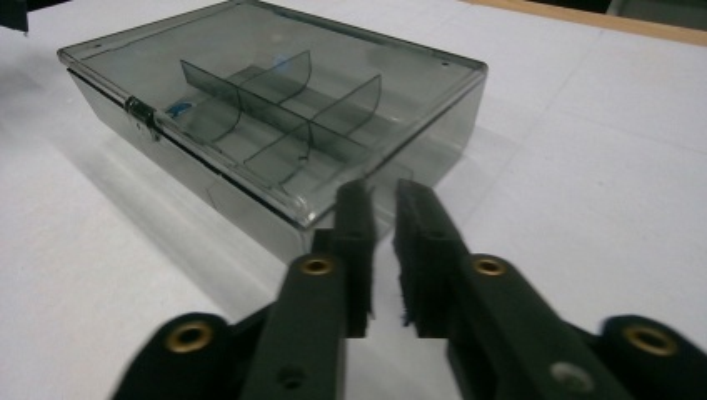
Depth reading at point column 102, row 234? The z-distance from the camera to point column 102, row 234 is 168 millimeters.
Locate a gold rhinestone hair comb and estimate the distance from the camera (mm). I don't see a gold rhinestone hair comb.
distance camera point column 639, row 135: Along the camera's viewing axis, point column 639, row 135 is 204 millimeters out.
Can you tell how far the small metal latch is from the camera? The camera depth at the small metal latch is 151 millimeters.
